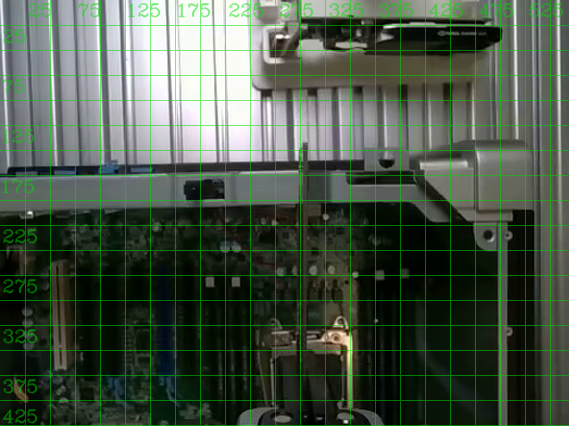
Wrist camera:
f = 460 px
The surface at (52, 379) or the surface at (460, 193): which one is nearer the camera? The surface at (460, 193)
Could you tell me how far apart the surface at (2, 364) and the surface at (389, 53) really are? 0.391 m
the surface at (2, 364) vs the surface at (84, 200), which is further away The surface at (2, 364)
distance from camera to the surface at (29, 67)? 0.375 m
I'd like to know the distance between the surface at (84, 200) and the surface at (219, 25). 0.232 m
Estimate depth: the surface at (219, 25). 0.391 m
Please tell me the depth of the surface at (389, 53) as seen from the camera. 0.364 m
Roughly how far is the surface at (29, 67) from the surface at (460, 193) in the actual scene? 0.351 m
